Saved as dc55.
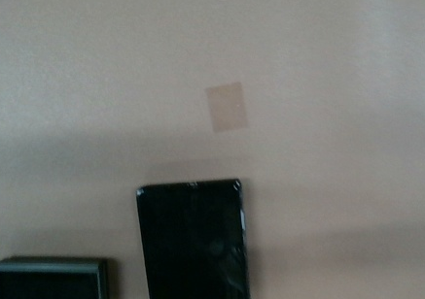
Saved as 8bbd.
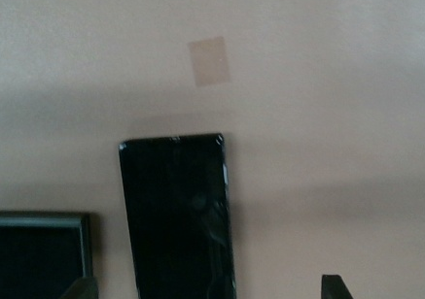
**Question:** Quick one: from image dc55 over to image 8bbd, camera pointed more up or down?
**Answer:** Down.

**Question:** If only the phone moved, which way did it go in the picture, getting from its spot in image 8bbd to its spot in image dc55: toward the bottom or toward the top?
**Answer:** Toward the bottom.

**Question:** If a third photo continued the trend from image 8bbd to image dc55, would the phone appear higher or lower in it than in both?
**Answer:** Lower.

